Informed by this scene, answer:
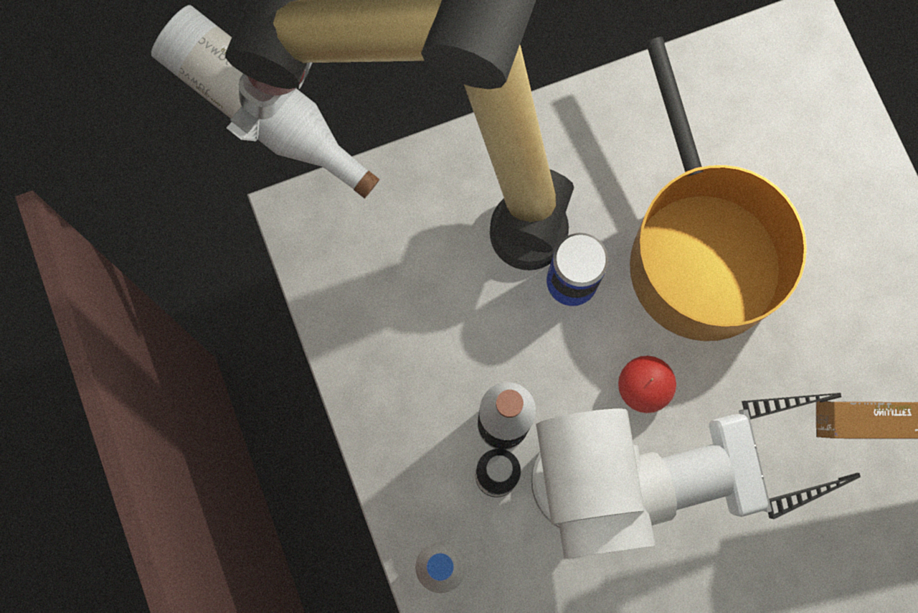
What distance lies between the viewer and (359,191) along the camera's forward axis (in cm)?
152.4

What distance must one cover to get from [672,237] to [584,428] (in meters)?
0.43

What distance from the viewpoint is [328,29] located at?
1.16m

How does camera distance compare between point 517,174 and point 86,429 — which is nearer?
point 517,174

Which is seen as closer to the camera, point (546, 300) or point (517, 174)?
point (517, 174)

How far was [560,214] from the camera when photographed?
4.995 ft

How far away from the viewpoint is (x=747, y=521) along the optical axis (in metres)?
1.58

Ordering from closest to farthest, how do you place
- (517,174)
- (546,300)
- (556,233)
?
1. (517,174)
2. (556,233)
3. (546,300)

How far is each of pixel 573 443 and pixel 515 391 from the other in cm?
12.4

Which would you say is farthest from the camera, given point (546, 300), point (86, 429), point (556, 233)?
point (86, 429)

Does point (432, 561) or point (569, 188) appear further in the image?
point (569, 188)

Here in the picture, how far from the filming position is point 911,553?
157.2cm

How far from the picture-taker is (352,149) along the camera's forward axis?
2611 mm

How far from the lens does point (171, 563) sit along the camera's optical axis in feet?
4.66

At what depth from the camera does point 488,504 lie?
1583 mm

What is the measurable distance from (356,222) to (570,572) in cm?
51.9

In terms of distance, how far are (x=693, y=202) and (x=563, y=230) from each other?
18.2 cm

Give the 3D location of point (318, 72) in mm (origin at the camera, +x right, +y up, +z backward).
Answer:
(-292, 485, -2645)

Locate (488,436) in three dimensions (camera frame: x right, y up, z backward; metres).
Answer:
(0.035, -0.153, -1.507)

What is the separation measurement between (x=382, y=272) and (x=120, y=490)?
1.494 feet

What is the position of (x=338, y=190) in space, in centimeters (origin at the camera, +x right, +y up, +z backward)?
(-15.7, 15.1, -166.6)

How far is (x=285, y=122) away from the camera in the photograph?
4.886ft

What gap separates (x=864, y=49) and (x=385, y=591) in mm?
1474
